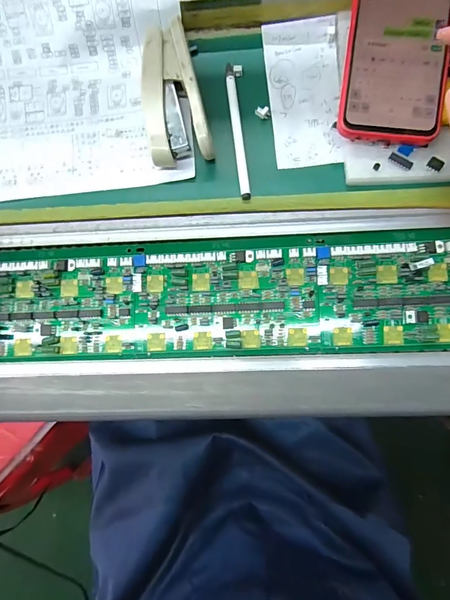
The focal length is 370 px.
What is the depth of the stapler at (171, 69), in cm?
30.7
